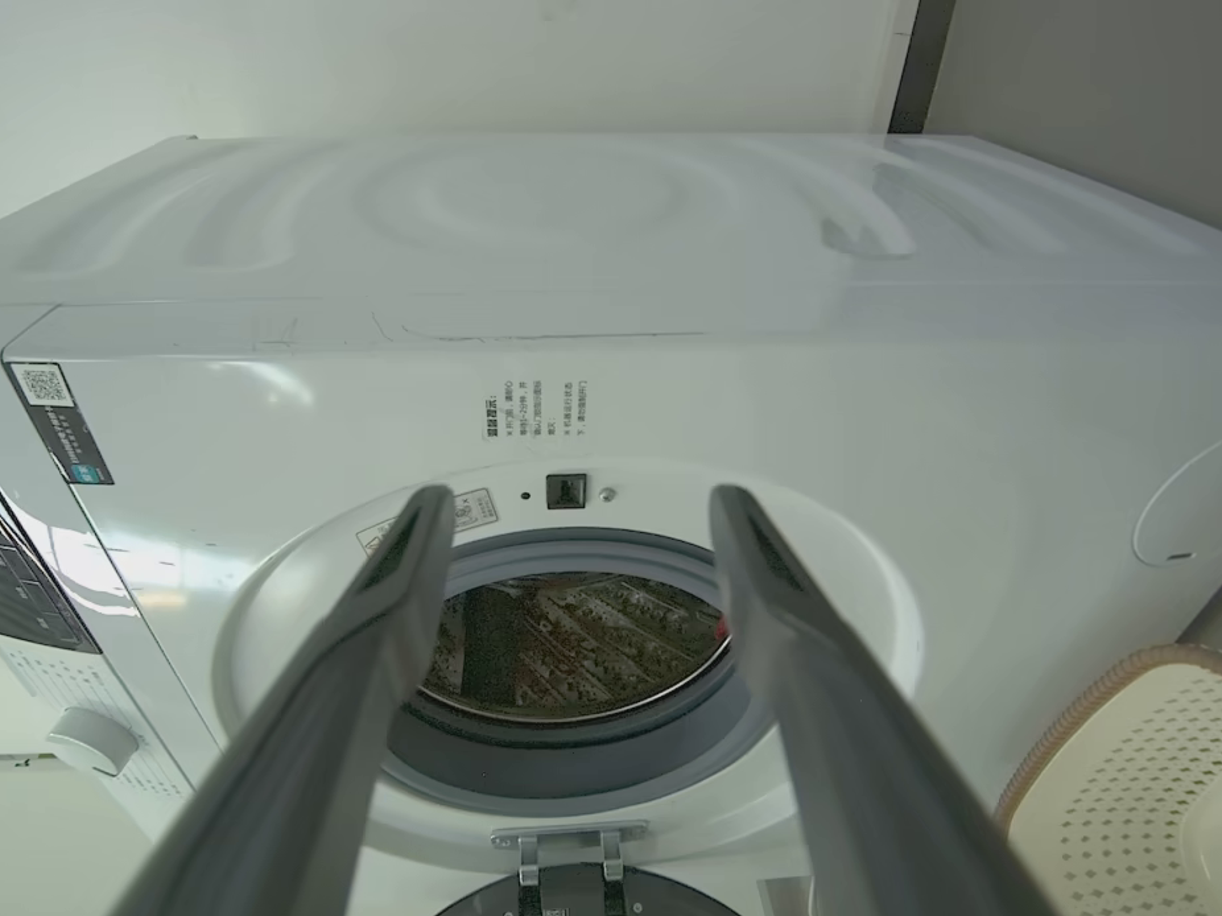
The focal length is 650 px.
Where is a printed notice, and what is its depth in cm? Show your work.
Position in the image: (532, 407)
Edges: (483, 409), (589, 409)
Size in the image = 589 - 483 = 106 px
Physical size ≈ 4.9 cm
Depth = focal length * physical size / size in the image = 650 * 4.9 / 106 = 30.0 cm
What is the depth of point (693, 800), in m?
0.588
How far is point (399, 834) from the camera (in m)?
0.579
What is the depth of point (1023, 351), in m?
0.306
